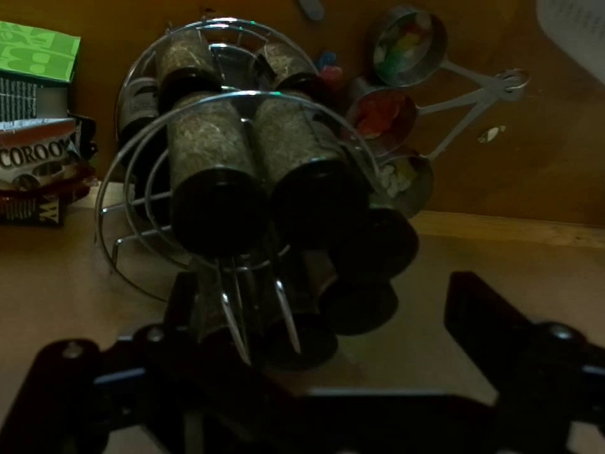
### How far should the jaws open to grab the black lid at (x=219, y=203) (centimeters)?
Roughly 4.2 cm.

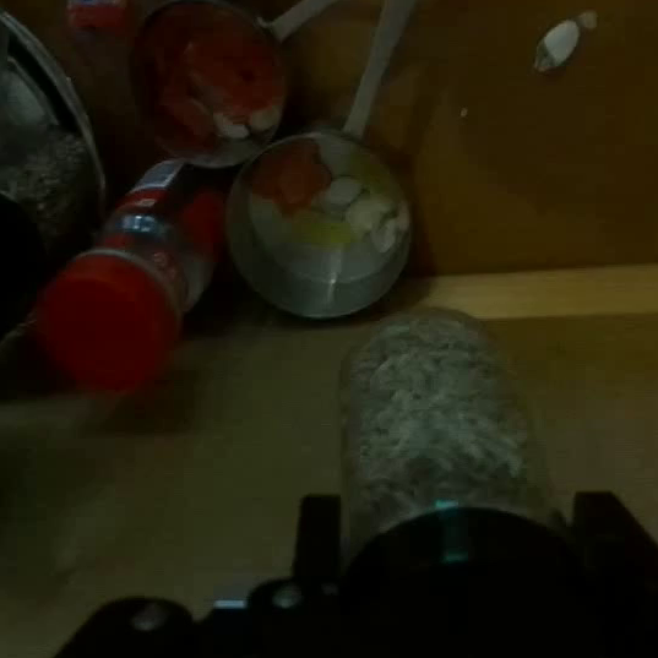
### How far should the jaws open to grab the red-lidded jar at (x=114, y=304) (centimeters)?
Roughly 4.8 cm.

